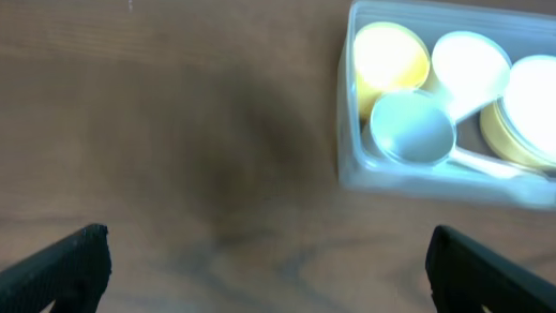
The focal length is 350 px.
Prompt: Is the separation between the container near (529,34) and the tool tip below 20 centimeters? Reply YES or NO.
Response: NO

Prompt: What distance separates the yellow cup near (388,49) from the camera? In centimeters, please.
Response: 35.6 centimeters

Prompt: Tell me the sideways distance I'd have to cover to line up with the yellow cup near (388,49). In centimeters, please.
Response: 12.8 centimeters to the right

